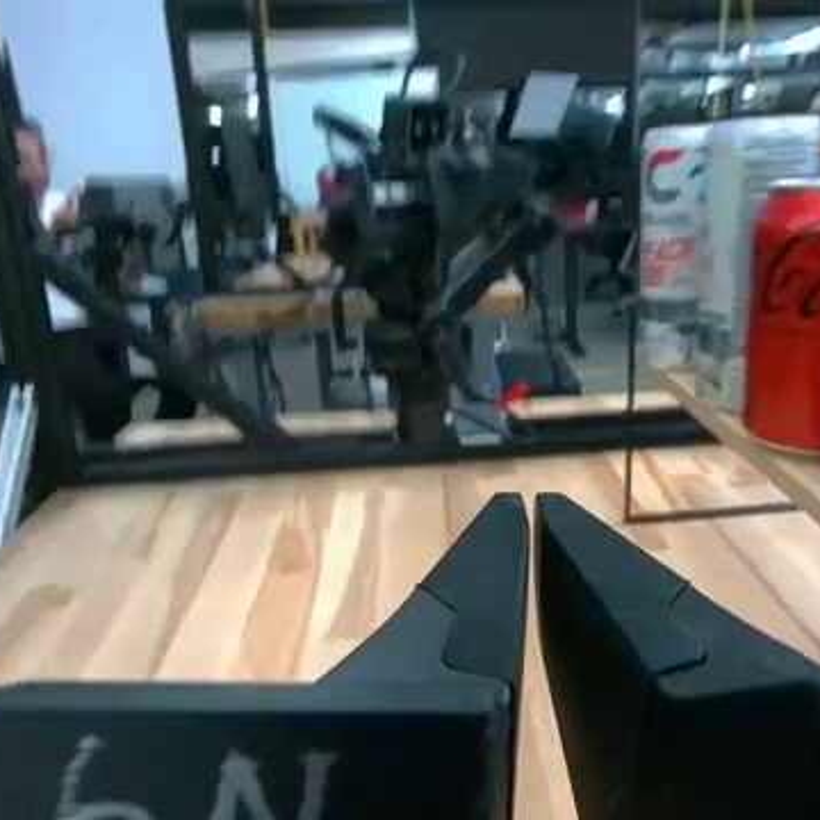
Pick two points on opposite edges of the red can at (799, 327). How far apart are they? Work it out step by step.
Physical size: about 11.9 cm
Endpoints: (787, 449), (814, 177)
Size in pixels = sqrt((814 - 787)^2 + (449 - 177)^2) = 273 px
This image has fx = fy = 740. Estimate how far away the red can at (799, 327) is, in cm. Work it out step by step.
Depth = focal length * physical size / size in pixels = 740 * 11.9 / 273 = 32.3 cm
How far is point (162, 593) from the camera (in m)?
0.525
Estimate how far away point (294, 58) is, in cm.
323.9
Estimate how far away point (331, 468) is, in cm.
72.9
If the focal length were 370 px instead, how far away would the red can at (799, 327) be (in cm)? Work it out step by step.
Depth = focal length * physical size / size in pixels = 370 * 11.9 / 273 = 16.1 cm
